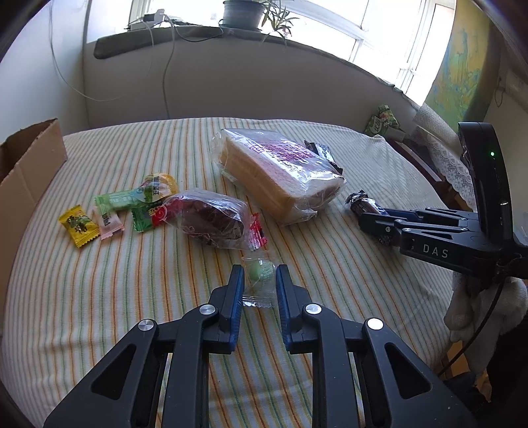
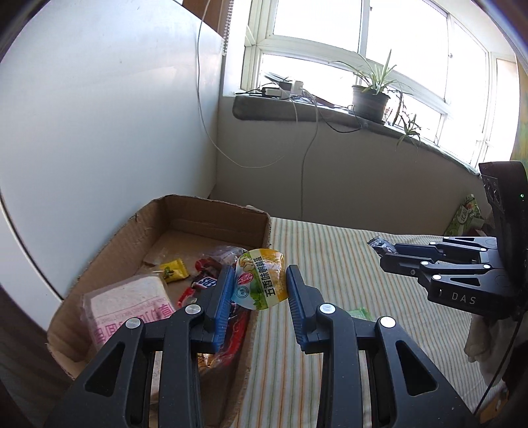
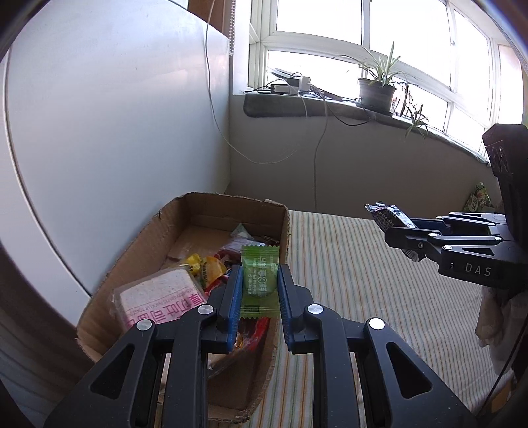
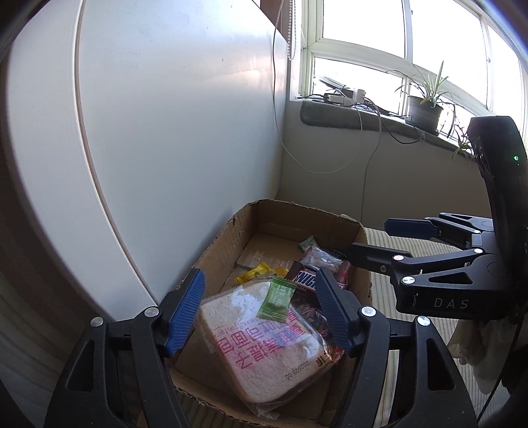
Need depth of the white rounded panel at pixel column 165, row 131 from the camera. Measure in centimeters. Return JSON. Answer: {"result_cm": 12.7}
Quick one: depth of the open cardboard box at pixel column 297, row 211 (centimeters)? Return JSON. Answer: {"result_cm": 28.6}
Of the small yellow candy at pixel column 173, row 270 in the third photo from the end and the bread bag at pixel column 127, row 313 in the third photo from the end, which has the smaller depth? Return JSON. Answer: {"result": "bread bag"}
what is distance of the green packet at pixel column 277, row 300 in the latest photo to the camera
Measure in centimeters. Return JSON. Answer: {"result_cm": 16.7}
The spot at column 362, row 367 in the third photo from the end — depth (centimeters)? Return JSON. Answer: {"result_cm": 14.4}
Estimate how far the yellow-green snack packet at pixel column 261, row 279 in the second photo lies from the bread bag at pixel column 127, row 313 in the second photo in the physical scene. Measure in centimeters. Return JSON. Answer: {"result_cm": 11.7}
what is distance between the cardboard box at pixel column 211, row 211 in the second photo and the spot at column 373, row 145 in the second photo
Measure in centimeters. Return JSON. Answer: {"result_cm": 57.9}
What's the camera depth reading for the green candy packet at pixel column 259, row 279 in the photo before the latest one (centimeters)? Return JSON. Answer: {"result_cm": 11.6}
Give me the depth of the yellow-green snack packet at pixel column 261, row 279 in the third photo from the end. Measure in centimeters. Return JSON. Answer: {"result_cm": 10.3}
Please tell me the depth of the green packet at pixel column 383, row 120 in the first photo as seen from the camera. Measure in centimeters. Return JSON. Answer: {"result_cm": 72.0}
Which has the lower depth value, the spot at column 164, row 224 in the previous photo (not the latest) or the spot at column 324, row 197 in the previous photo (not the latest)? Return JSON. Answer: {"result": "spot at column 164, row 224 in the previous photo (not the latest)"}
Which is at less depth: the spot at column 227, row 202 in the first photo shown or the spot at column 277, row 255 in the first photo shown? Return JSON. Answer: {"result": "spot at column 227, row 202 in the first photo shown"}
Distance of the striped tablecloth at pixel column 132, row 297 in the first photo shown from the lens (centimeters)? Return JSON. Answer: {"result_cm": 10.3}
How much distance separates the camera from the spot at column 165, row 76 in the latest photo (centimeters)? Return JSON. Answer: {"result_cm": 10.6}
